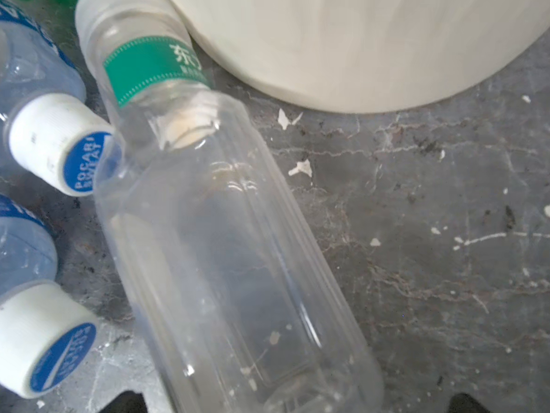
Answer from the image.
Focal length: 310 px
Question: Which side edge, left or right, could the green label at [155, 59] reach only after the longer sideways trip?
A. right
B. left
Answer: A

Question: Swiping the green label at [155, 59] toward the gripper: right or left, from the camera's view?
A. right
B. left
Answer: A

